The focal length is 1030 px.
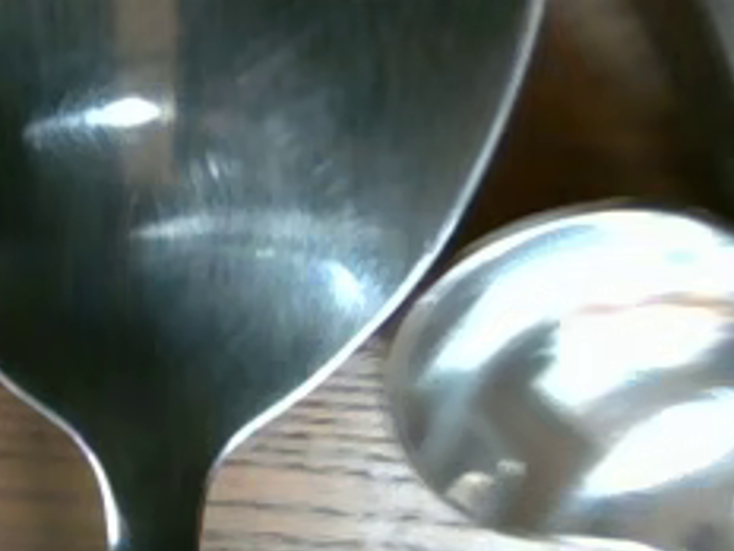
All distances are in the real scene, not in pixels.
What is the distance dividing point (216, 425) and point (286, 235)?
0.02m

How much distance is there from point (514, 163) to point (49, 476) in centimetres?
6.6

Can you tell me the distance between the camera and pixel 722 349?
116 millimetres

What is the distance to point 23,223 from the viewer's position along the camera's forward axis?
0.285ft

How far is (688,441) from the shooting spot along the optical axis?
123mm

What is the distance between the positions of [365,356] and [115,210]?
41 millimetres

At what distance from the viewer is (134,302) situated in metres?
0.09

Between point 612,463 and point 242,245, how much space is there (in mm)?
54

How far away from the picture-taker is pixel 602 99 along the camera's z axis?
10.9 cm

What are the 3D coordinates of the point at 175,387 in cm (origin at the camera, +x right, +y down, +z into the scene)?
(-1.8, 1.0, 9.3)

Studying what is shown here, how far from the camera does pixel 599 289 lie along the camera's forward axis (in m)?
0.11

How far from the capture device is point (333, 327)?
0.10 meters

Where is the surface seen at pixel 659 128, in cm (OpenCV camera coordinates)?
(2.9, -1.5, 11.1)

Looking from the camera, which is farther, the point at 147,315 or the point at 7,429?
the point at 7,429

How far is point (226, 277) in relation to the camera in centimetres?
9.2

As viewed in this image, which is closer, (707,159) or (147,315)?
(147,315)

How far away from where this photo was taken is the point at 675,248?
10.9 cm

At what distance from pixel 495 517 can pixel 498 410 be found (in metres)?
0.02

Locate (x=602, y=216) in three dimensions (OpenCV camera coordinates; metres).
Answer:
(0.022, -0.006, 0.107)

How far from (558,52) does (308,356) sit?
0.04 metres
